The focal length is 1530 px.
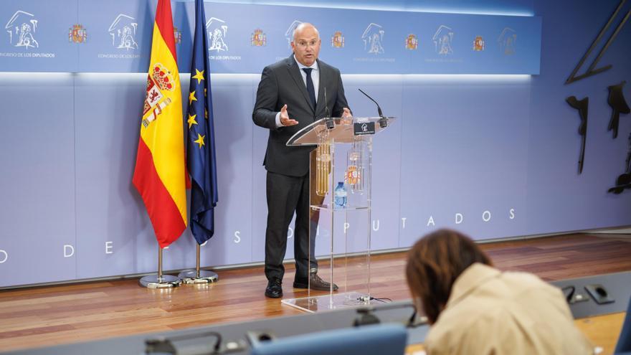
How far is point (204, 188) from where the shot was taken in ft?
39.0

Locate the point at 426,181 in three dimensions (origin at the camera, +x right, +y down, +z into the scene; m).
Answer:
(1.05, 0.04, 14.61)

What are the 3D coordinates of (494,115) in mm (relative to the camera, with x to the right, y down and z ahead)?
(1776, -612, 15233)

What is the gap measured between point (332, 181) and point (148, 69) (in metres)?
2.52

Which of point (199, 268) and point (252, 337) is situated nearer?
point (252, 337)

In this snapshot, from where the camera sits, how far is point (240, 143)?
12731 millimetres

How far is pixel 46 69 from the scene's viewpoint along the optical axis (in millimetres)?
11200

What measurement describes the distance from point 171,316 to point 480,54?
5758 mm

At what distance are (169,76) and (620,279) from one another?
5.69 m

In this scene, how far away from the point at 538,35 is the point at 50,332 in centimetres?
745

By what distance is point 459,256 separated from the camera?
4.19m

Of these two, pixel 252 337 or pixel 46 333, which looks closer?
pixel 252 337

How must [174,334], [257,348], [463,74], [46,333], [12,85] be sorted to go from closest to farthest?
1. [257,348]
2. [174,334]
3. [46,333]
4. [12,85]
5. [463,74]

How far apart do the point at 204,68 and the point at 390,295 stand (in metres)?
2.28

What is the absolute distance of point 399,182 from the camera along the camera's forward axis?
47.0 ft

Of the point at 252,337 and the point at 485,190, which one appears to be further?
the point at 485,190

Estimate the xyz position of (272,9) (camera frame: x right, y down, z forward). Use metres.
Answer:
(-0.35, -1.38, 12.65)

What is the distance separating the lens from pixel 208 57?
11.8 metres

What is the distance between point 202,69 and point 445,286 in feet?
25.4

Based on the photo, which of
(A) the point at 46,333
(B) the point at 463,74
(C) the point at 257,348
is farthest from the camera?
(B) the point at 463,74

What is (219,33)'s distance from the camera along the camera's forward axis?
482 inches

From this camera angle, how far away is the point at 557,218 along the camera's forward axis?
16204mm

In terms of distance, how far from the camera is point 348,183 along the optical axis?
32.5ft
